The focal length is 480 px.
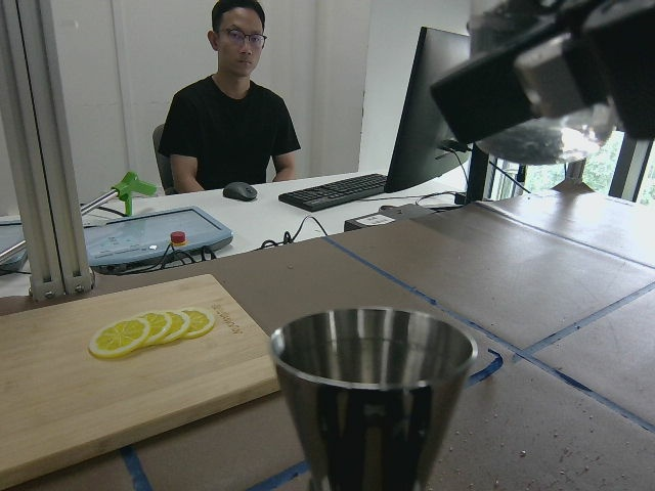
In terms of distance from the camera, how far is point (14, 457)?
34.2cm

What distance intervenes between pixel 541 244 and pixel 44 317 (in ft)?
2.520

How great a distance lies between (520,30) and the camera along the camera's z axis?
123 millimetres

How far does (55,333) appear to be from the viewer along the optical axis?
48.7cm

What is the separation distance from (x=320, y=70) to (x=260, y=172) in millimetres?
950

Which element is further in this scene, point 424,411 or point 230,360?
point 230,360

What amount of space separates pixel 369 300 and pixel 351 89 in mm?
1953

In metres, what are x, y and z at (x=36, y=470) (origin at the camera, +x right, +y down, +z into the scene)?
(-0.212, 0.162, 0.344)

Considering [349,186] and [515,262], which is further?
[349,186]

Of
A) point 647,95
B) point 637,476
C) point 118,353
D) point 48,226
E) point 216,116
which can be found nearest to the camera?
point 647,95

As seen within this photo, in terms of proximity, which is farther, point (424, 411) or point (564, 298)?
point (564, 298)

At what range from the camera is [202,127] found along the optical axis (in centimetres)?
168.1

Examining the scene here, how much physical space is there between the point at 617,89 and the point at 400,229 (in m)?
0.795

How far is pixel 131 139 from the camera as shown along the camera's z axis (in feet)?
7.901

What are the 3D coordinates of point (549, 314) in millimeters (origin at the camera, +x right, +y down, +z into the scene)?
(286, 86, 616)

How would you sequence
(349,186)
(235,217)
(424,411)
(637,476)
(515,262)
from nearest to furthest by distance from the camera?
(424,411) → (637,476) → (515,262) → (235,217) → (349,186)

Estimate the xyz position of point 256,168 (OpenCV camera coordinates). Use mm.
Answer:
(-275, -307, 1826)

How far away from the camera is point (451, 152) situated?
116.2cm

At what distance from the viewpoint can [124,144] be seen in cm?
239.7

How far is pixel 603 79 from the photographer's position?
3.66 inches

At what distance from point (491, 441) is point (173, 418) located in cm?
26.9

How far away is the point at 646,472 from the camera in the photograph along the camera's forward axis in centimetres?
38.1

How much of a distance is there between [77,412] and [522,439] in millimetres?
374
